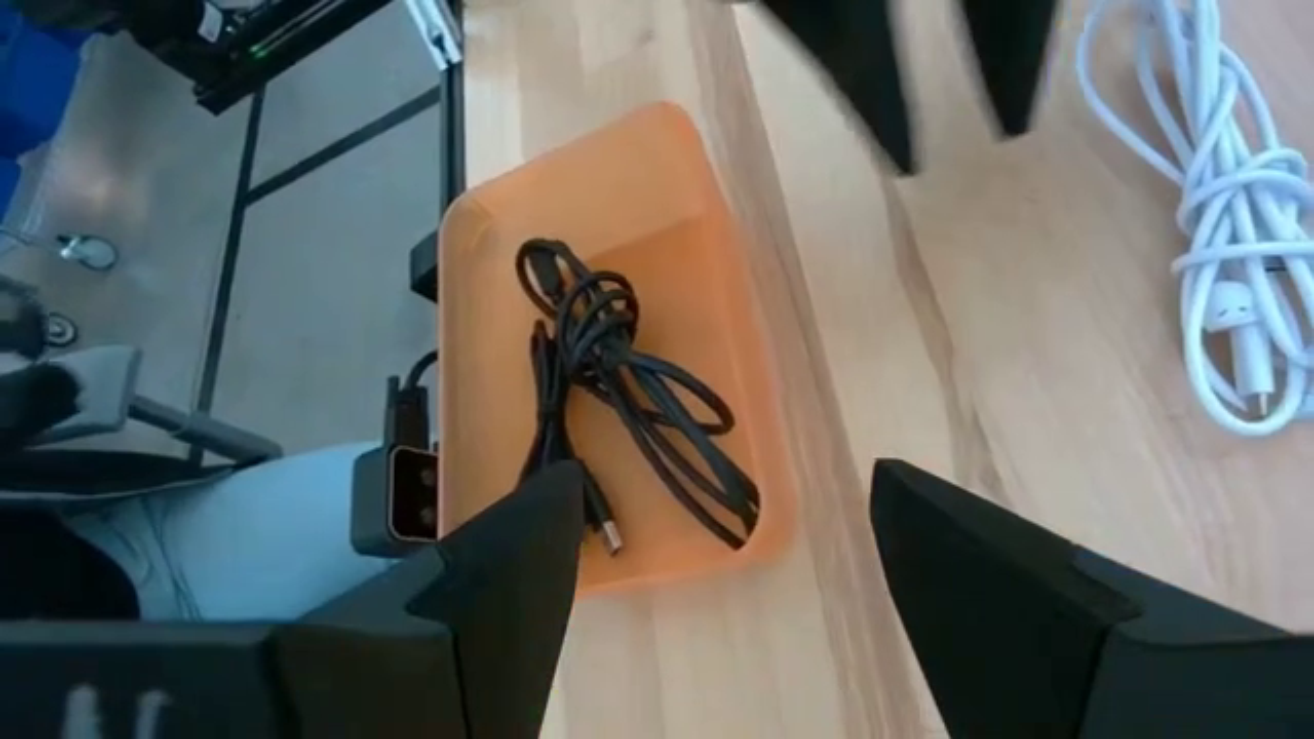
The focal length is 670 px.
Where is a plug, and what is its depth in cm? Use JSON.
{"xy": [1228, 308], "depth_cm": 19.6}
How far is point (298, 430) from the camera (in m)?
1.603
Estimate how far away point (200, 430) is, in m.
0.969
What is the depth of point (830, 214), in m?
0.282
